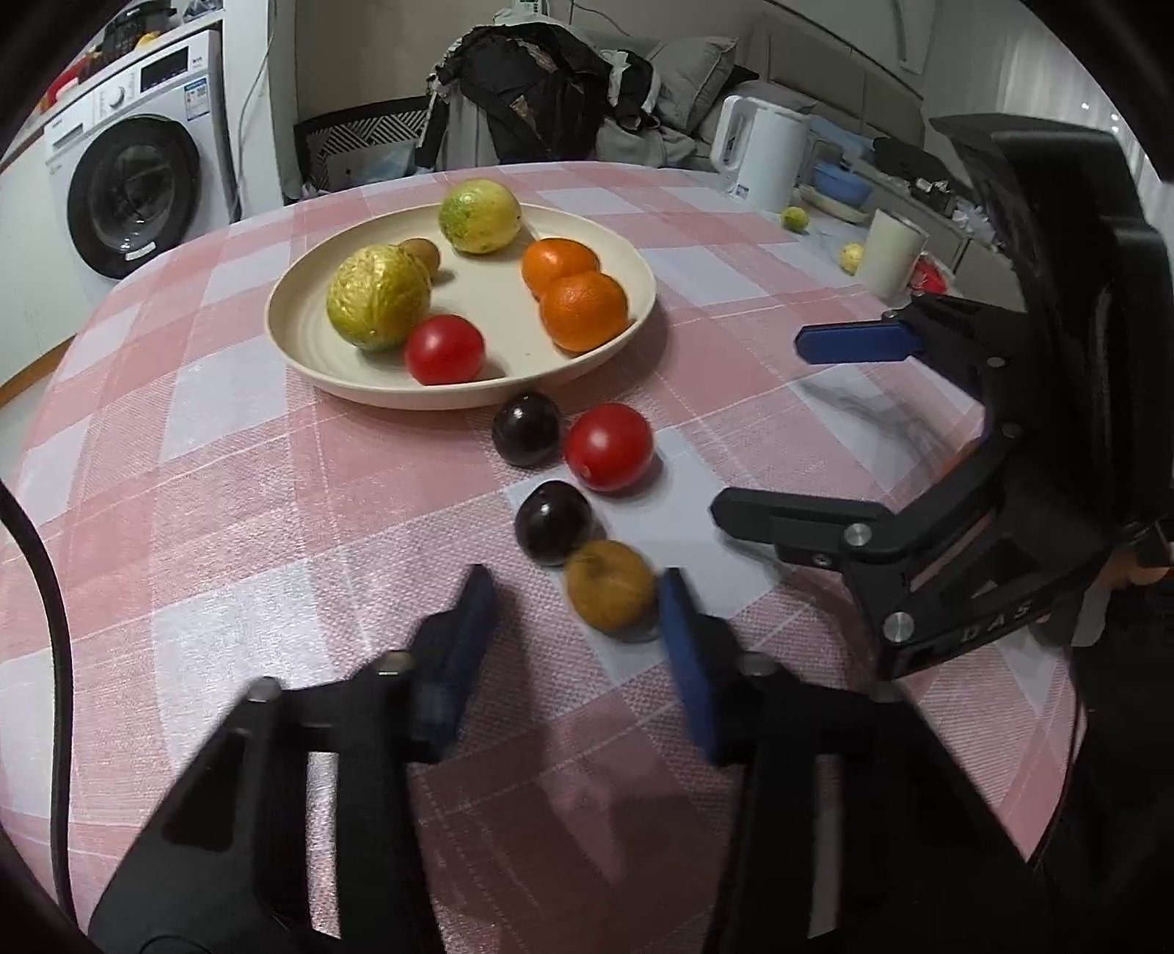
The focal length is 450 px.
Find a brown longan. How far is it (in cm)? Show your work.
Pixel: (611, 588)
Endpoints: (610, 539), (610, 635)
Size in pixels = 635 - 539 = 96 px
Physical size: about 2.8 cm
Depth = focal length * physical size / size in pixels = 450 * 2.8 / 96 = 13.1 cm
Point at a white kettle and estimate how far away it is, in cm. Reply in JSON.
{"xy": [764, 151], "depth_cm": 72.6}
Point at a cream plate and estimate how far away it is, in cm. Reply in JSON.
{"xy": [309, 353], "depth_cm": 18.9}
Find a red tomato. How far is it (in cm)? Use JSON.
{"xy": [610, 446], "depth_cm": 14.9}
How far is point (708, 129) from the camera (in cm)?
136.9
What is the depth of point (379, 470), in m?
0.153
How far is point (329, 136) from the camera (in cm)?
134.7
